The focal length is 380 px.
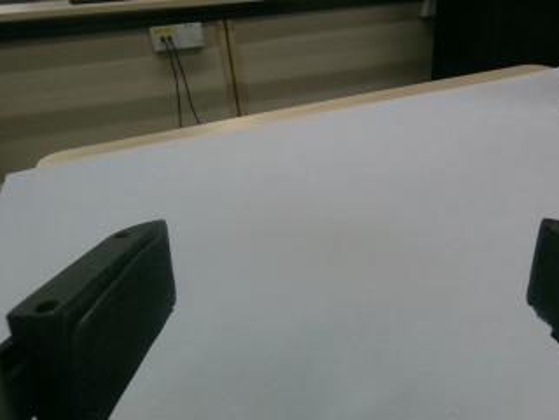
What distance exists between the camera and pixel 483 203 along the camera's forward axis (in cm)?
26.5

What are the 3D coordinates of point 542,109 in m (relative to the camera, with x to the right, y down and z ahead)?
(0.303, -0.116, 0.408)

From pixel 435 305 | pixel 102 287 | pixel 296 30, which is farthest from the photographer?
pixel 296 30

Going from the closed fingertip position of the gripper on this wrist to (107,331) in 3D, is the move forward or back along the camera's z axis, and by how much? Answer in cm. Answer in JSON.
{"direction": "back", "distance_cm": 4.3}

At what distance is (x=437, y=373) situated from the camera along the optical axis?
16.3 centimetres

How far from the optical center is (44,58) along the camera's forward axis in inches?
48.63

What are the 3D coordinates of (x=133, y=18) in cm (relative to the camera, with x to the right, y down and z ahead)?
(-46.6, -61.7, 126.1)

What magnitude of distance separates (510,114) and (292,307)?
1.176ft

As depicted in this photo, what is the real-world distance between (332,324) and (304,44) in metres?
1.530

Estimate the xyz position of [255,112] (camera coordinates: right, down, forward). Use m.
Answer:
(-0.094, -0.404, 1.596)

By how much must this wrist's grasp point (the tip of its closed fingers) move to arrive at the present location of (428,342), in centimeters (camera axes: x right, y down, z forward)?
(5.2, 5.6, 6.4)

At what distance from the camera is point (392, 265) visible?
223mm

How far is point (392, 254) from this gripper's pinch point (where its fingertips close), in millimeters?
130

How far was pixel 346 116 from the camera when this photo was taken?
1.428ft

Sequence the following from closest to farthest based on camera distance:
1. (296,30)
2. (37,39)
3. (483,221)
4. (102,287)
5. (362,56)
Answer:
(102,287) → (483,221) → (37,39) → (296,30) → (362,56)

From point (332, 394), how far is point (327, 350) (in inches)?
0.87

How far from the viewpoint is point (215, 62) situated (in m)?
1.433

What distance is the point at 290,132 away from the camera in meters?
0.408

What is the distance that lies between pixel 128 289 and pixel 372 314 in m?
0.148

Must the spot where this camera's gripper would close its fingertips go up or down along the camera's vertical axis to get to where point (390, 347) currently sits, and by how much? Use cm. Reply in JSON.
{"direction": "down", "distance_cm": 5.8}

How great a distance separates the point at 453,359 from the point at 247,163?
245 mm

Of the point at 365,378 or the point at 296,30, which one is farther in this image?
the point at 296,30

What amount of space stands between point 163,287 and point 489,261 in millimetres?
199

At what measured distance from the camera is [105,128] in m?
1.394

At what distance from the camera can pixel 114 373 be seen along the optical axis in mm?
72

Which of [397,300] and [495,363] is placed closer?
[495,363]

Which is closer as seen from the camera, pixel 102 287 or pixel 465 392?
pixel 102 287
